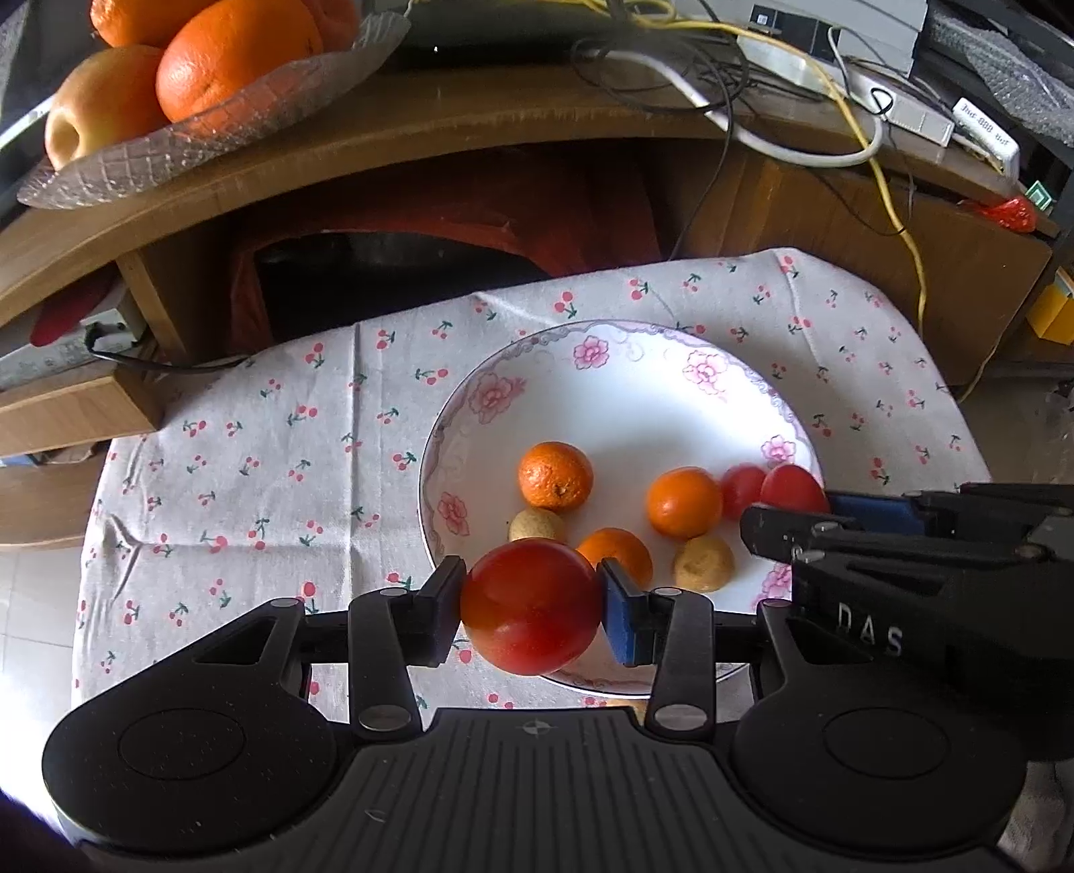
From this photo, how wide is the red tomato at <531, 604> in mm? Roughly is fine.
37 millimetres

From where the camera stands, is the white floral plate at <646, 398> or the red tomato at <531, 604> closer?
the red tomato

From the white floral plate at <646, 398>, how far is the red tomato at <531, 604> in mm? Roughly is fine.
167 millimetres

